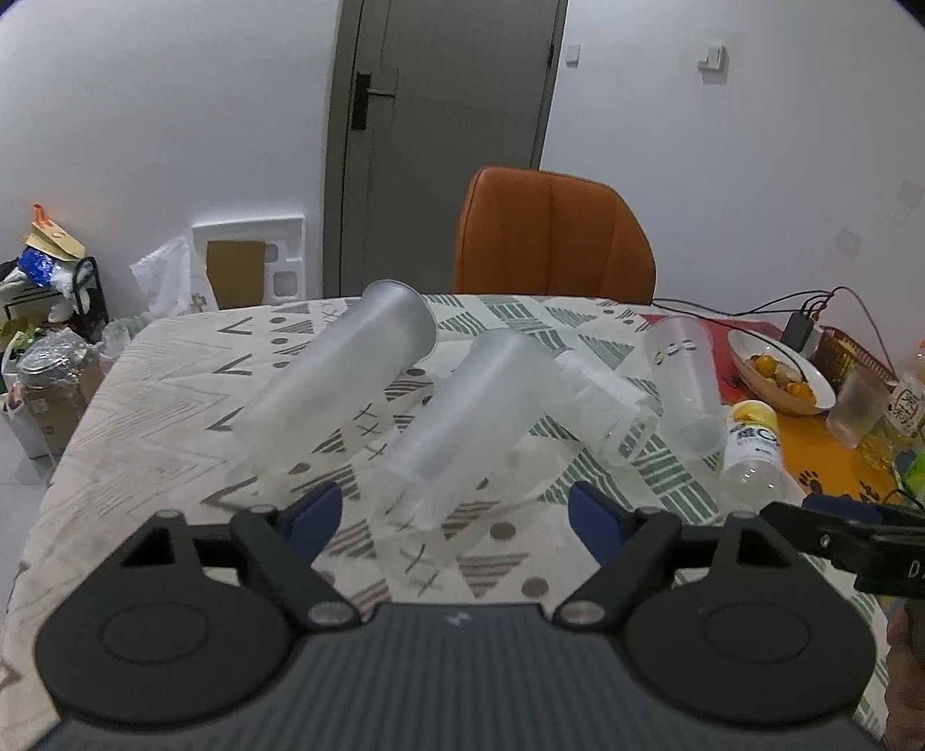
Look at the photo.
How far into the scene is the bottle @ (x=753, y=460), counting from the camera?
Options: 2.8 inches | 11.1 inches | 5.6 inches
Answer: 11.1 inches
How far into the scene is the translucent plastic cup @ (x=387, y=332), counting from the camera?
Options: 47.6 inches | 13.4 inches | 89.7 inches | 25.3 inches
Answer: 13.4 inches
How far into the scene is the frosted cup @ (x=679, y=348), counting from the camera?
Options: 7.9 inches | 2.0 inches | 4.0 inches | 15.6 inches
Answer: 15.6 inches
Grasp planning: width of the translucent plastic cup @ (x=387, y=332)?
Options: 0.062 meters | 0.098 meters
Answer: 0.062 meters
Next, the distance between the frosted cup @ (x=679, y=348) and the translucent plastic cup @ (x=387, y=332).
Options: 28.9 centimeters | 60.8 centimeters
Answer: 28.9 centimeters
